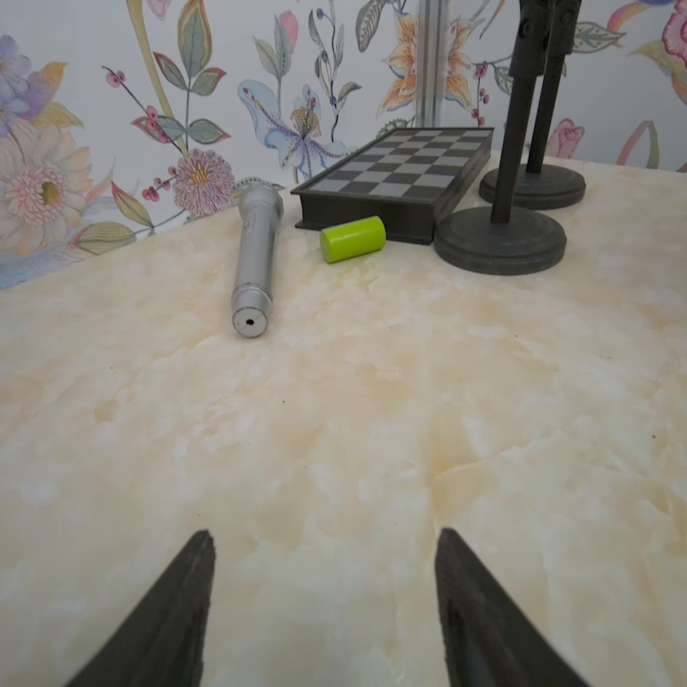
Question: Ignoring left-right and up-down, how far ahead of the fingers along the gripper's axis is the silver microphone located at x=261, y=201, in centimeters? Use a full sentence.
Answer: The along-axis distance from the fingertips to the silver microphone located at x=261, y=201 works out to 36.0 cm.

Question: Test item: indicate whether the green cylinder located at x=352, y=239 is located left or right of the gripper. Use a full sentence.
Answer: With the gripper as reference, the green cylinder located at x=352, y=239 sits to the right.

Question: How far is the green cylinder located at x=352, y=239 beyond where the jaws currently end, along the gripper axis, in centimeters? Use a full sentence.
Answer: The approach-axis offset between the TCP and the green cylinder located at x=352, y=239 is 29.8 cm.

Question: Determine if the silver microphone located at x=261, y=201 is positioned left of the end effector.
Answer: Yes.

